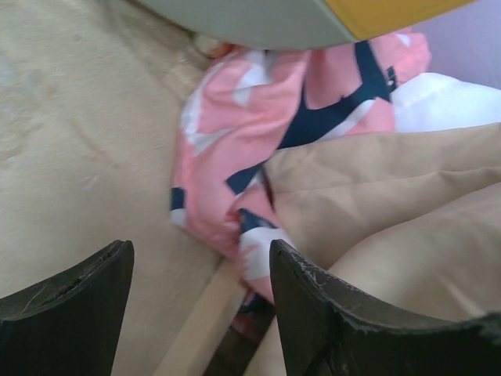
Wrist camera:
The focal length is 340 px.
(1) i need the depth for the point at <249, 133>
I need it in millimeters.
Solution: About 181 mm
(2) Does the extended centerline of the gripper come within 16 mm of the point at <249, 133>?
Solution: Nope
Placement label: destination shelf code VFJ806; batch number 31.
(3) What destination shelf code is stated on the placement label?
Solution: VFJ806
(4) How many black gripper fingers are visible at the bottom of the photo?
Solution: Two black gripper fingers are visible.
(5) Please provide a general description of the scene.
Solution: A crumpled piece of pink, white and navy fabric lies next to tan fabric on a beige surface. A rounded grey-green object with a yellow section extends across the top of the view. Two dark gripper fingers are visible at the lower edge.
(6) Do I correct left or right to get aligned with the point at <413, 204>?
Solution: Right
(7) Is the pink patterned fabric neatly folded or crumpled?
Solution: The pink patterned fabric is crumpled.
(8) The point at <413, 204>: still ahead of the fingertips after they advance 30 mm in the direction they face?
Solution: Yep
